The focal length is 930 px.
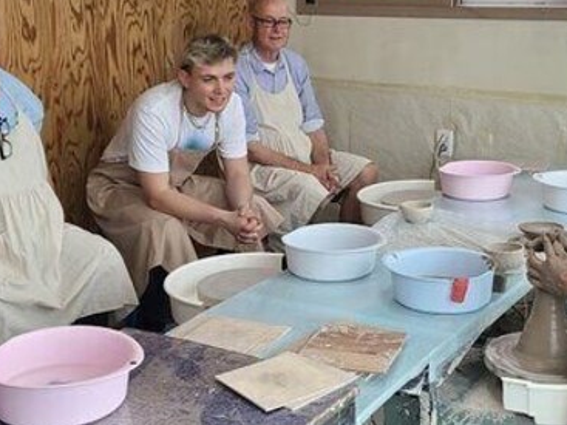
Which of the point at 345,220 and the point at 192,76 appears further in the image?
the point at 345,220

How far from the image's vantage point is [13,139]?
2.90 m

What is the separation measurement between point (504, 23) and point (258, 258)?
188cm

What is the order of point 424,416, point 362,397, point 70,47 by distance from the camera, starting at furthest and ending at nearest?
1. point 70,47
2. point 424,416
3. point 362,397

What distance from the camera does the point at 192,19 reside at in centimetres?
412

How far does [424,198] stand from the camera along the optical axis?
313cm

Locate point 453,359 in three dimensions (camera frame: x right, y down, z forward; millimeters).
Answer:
(356, 306, 1947)

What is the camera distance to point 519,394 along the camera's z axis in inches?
77.2

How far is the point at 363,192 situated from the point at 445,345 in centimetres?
144

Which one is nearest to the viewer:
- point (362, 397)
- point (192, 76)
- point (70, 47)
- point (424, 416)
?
point (362, 397)

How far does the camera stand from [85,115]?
3.70 m

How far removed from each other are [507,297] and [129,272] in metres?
1.49

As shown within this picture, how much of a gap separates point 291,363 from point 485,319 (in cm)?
56

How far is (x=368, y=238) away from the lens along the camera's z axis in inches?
91.5

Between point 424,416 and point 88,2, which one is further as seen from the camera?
point 88,2

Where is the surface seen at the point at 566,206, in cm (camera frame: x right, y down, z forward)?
(85, -2, 276)

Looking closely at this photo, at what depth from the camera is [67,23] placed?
356 cm

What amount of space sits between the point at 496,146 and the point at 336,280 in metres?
2.04

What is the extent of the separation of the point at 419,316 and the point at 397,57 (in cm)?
240

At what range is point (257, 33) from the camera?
3774 millimetres

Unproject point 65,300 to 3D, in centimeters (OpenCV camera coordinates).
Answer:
(-66, 27, 288)

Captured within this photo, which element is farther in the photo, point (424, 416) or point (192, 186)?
point (192, 186)

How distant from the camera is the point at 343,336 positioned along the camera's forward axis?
1809 millimetres
